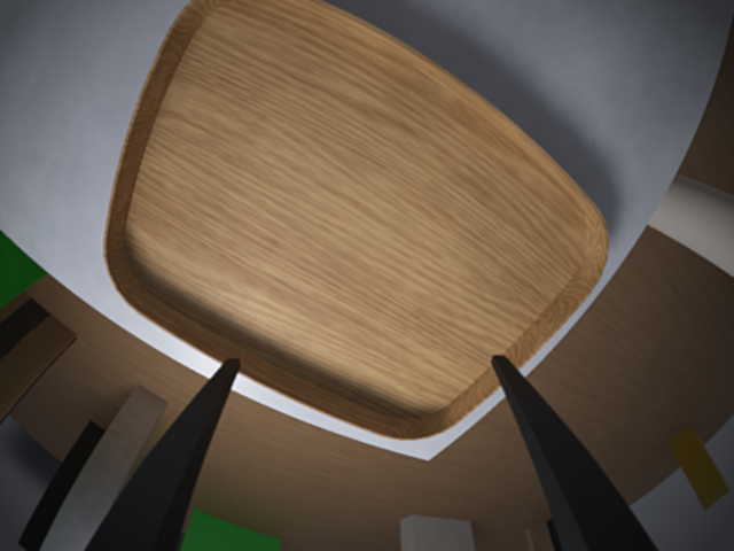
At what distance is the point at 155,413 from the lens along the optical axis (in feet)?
3.728

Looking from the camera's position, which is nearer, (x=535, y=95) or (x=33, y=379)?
(x=535, y=95)

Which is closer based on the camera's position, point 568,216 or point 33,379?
point 568,216

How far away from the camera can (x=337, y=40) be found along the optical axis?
0.460ft

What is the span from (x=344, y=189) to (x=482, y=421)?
4.328 feet

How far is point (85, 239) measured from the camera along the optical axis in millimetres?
198

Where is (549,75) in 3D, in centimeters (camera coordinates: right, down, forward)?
(11.0, -12.0, 14.3)

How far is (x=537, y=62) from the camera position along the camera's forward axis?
5.54 inches

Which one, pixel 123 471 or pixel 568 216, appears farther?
pixel 123 471

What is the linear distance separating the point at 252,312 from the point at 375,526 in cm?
237.0

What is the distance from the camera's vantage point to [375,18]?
13.6 centimetres

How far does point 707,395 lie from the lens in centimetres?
127.3

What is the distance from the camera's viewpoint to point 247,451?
53.70 inches

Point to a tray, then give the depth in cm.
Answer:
[342, 217], 18.6 cm

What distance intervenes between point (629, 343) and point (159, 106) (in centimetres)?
156.6

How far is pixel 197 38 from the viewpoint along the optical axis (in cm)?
13.5

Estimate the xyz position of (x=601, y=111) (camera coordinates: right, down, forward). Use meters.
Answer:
(0.153, -0.106, 0.149)

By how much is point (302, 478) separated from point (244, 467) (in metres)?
0.326
